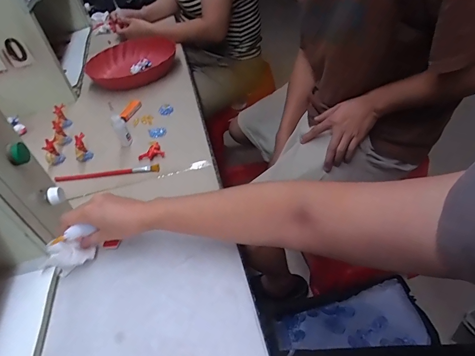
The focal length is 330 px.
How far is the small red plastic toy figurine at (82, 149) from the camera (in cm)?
63.6
